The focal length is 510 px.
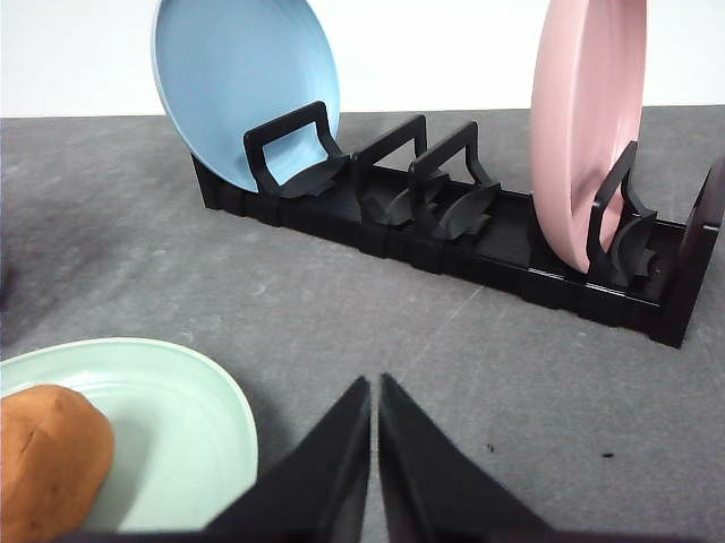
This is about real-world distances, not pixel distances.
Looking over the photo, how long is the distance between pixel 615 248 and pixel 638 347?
70mm

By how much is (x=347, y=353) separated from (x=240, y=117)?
0.27 m

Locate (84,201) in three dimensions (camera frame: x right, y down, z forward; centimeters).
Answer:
(-28.9, -6.8, 51.7)

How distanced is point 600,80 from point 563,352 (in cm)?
17.9

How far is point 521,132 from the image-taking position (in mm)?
605

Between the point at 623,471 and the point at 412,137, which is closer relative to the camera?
the point at 623,471

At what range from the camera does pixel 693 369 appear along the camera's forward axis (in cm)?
28.2

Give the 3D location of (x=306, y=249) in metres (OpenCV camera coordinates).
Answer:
(-0.053, -0.017, 0.414)

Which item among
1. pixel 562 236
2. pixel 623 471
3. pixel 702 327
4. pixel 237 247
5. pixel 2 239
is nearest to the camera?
pixel 623 471

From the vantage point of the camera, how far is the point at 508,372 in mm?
288

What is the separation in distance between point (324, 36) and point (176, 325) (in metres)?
0.32

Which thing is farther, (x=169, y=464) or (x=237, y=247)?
(x=237, y=247)

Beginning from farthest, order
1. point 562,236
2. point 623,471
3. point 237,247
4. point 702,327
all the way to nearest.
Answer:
point 237,247 → point 702,327 → point 562,236 → point 623,471

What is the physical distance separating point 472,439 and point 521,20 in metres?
0.55

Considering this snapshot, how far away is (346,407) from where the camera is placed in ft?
0.35

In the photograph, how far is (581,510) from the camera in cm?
21.9

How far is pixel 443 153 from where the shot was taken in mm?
380

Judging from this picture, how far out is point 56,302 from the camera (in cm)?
37.1

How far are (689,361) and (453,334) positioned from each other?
130 mm

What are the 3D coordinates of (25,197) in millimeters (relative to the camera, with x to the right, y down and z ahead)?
(-360, -75, 534)

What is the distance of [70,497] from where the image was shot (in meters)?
0.20

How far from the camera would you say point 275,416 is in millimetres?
271

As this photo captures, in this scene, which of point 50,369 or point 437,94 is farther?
point 437,94
